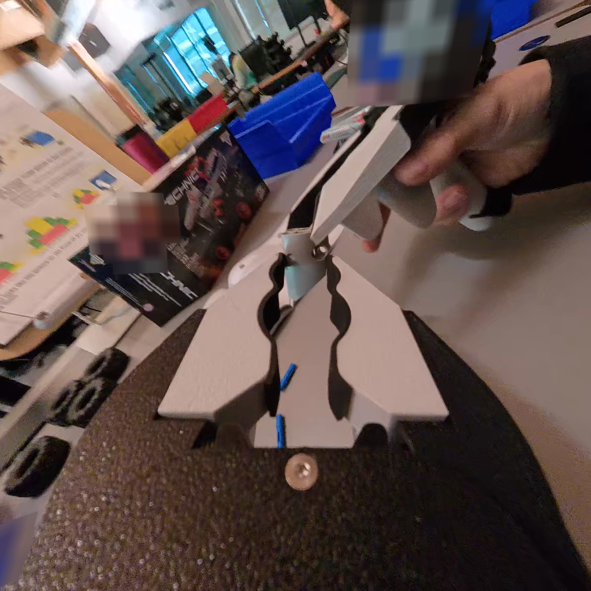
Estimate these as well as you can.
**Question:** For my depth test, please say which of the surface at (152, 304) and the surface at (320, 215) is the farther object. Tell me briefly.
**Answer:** The surface at (152, 304) is deeper.

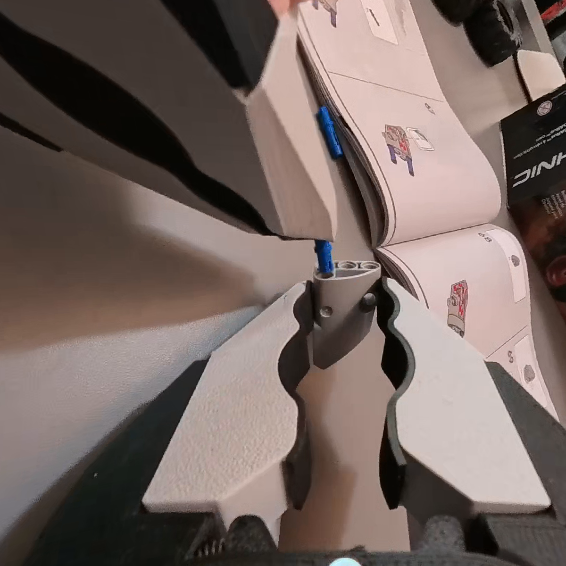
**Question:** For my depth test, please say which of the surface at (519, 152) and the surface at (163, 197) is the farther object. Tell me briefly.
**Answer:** The surface at (519, 152) is deeper.

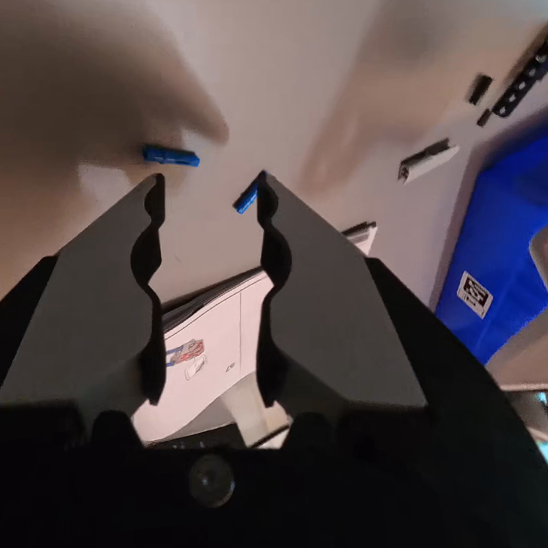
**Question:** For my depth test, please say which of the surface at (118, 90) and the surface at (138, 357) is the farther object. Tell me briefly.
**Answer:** The surface at (118, 90) is deeper.

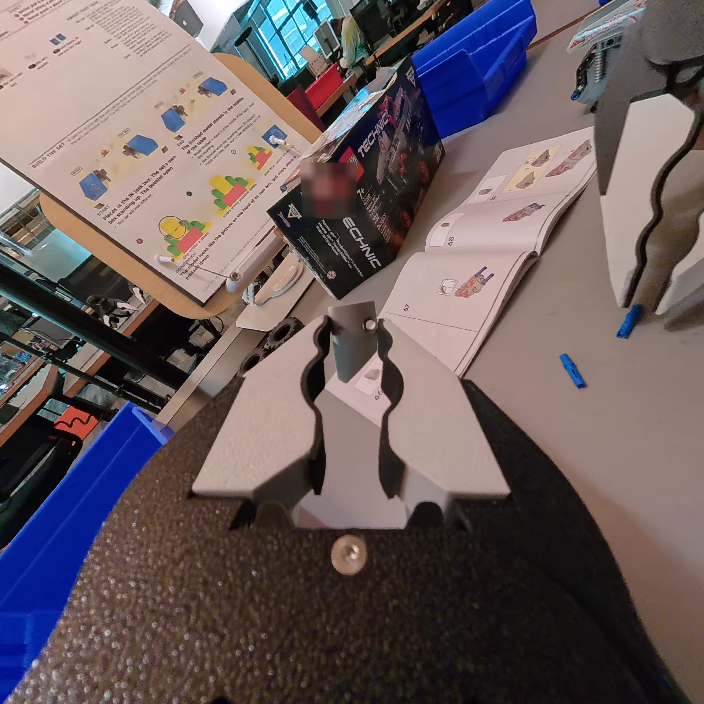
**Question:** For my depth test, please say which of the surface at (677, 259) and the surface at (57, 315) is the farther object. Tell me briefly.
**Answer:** The surface at (57, 315) is deeper.

